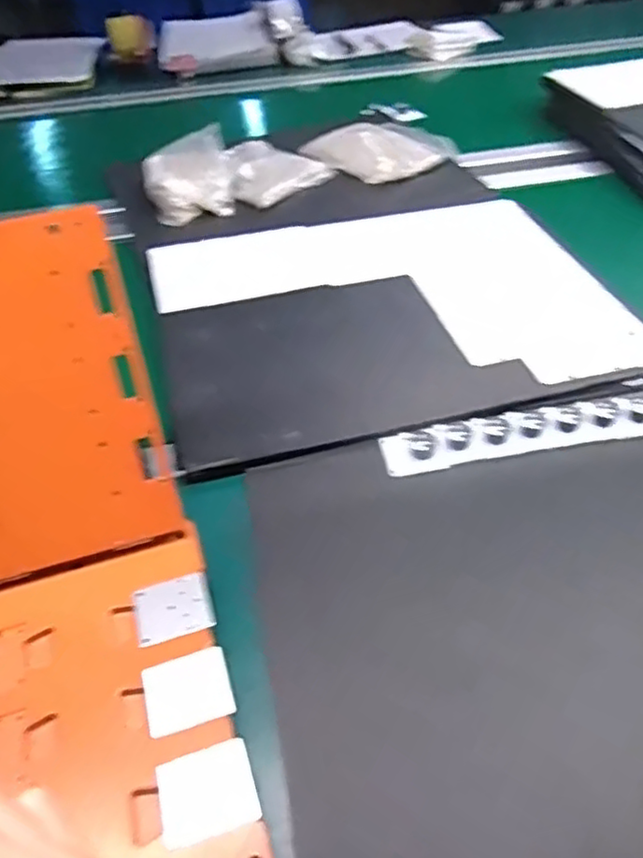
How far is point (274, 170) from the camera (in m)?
0.949
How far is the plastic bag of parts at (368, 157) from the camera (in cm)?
99.6
